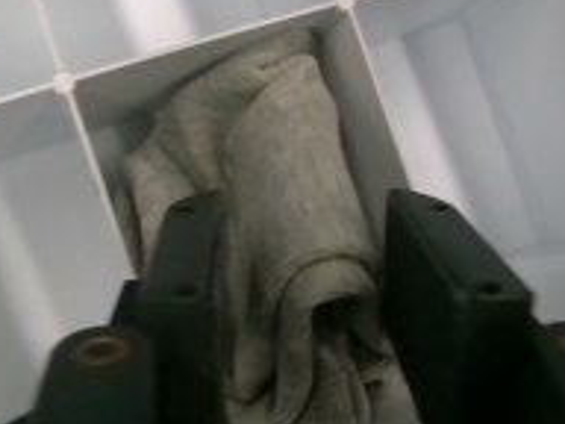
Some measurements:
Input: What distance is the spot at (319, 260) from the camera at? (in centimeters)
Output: Roughly 9.3 cm
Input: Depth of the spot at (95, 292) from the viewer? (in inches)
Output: Roughly 6.5 in
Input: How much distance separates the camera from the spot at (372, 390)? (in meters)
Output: Roughly 0.098 m
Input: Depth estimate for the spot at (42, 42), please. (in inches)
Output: Roughly 6.5 in
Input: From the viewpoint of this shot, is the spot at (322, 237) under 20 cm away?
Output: Yes
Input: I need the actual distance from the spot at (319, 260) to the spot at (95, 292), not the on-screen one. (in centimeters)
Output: Roughly 9.2 cm
